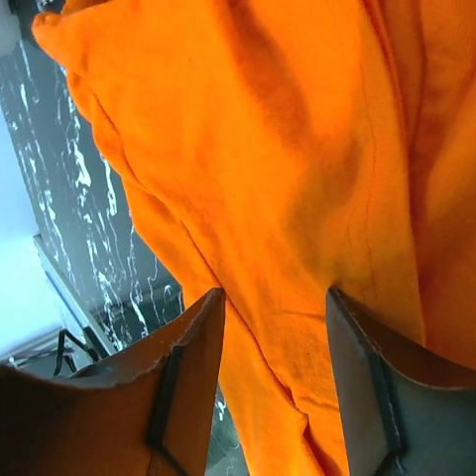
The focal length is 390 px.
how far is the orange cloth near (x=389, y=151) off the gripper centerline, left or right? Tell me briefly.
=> I'd say 31 mm to the right.
